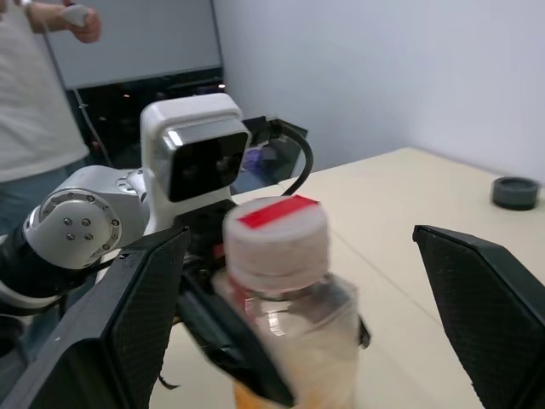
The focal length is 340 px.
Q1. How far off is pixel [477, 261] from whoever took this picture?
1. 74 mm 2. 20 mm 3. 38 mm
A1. 1. 74 mm

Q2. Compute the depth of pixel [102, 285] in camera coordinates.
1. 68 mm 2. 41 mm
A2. 1. 68 mm

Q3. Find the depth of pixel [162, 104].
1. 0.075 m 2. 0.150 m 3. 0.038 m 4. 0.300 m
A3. 2. 0.150 m

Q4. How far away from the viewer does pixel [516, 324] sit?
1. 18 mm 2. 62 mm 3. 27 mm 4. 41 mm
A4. 2. 62 mm

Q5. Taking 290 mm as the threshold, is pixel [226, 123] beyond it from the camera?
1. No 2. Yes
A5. 1. No

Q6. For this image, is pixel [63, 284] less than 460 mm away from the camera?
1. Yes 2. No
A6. 1. Yes

